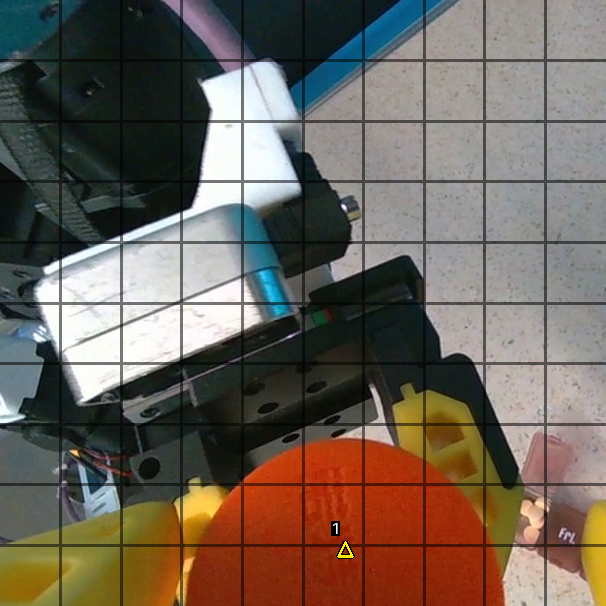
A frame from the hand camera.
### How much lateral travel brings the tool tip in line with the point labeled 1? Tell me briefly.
My estimate is 0.006 metres left.

